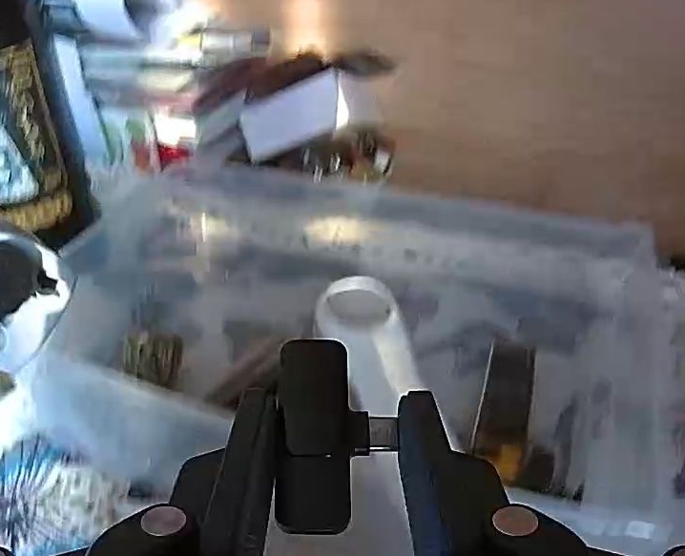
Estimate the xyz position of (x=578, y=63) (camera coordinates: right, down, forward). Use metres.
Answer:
(0.149, -0.134, 0.334)

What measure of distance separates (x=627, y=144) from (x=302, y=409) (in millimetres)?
320

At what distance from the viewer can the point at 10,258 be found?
12.6 cm

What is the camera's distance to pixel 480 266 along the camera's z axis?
0.350 meters

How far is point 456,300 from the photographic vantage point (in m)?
0.327

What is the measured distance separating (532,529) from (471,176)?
356mm

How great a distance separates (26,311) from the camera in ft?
0.471

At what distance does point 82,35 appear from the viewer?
33.1 cm

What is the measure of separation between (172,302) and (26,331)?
0.186 metres

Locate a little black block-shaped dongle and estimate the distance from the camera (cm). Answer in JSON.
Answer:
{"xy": [313, 435], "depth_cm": 11.8}

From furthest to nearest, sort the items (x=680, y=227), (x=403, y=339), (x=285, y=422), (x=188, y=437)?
(x=680, y=227) > (x=403, y=339) > (x=188, y=437) > (x=285, y=422)

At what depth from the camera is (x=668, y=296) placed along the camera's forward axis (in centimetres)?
31.2

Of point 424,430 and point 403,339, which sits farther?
point 403,339

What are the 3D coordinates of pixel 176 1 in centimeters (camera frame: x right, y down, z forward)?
(-11.7, -19.5, 37.4)

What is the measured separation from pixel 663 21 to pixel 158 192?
1.031 feet

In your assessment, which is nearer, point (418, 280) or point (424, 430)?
point (424, 430)

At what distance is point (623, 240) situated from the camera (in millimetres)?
250

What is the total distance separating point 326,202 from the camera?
319mm
